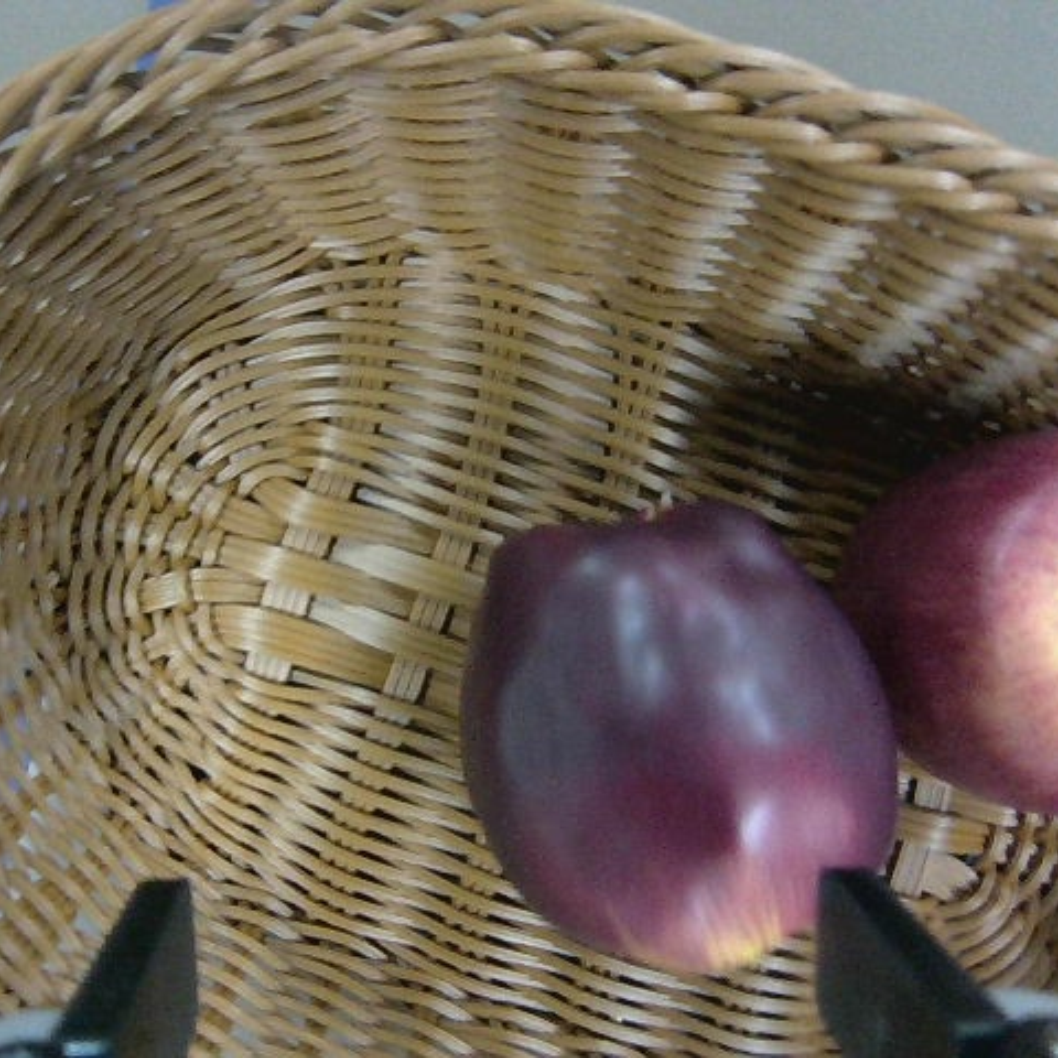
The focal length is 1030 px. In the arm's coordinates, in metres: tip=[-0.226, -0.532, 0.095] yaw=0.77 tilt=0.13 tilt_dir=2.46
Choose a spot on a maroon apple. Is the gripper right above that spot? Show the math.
Maroon apple: pixel (679, 737)
Where the gripper would land: (491, 845)
Offset right in the image ≈ 0.032 m
Offset up in the image ≈ 0.022 m
Image right, in the arm's axes = (cos(yaw), sin(yaw)) = (cos(0.77), sin(0.77)) = (0.718, 0.696)
Image up, in the arm's axes = (-sin(yaw), cos(yaw)) = (-0.696, 0.718)
Move = offset right × image right + offset up × image up = 0.032 × (0.718, 0.696) + 0.022 × (-0.696, 0.718) = (0.008, 0.038) m
Goal = tip + move = (-0.226, -0.532) + (0.008, 0.038) = (-0.218, -0.494) m
Length of the move = √(0.008² + 0.038²) = 0.039 m
Lined up (within 0.02 m)? 0.039 ≥ 0.02, so no
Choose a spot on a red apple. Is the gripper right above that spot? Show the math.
Red apple: pixel (979, 585)
Where the gripper would land: (491, 845)
Offset right in the image ≈ 0.088 m
Offset up in the image ≈ 0.046 m
Image right, in the arm's axes = (cos(yaw), sin(yaw)) = (cos(0.77), sin(0.77)) = (0.718, 0.696)
Image up, in the arm's axes = (-sin(yaw), cos(yaw)) = (-0.696, 0.718)
Move = offset right × image right + offset up × image up = 0.088 × (0.718, 0.696) + 0.046 × (-0.696, 0.718) = (0.031, 0.094) m
Goal = tip + move = (-0.226, -0.532) + (0.031, 0.094) = (-0.195, -0.438) m
Length of the move = √(0.031² + 0.094²) = 0.099 m
Lined up (within 0.02 m)? 0.099 ≥ 0.02, so no
